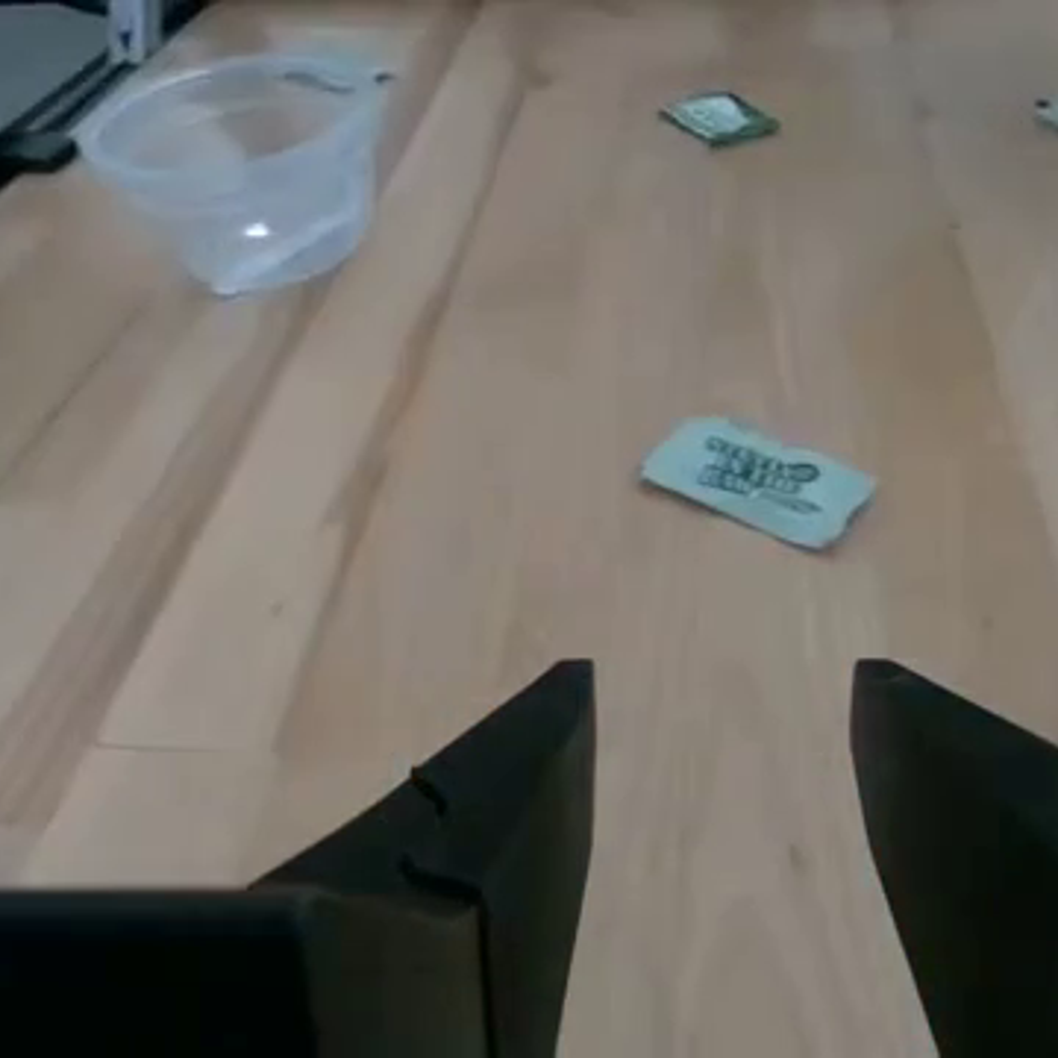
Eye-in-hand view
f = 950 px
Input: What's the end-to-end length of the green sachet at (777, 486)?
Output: approximately 5.9 centimeters
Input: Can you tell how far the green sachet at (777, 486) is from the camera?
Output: approximately 26.7 centimeters
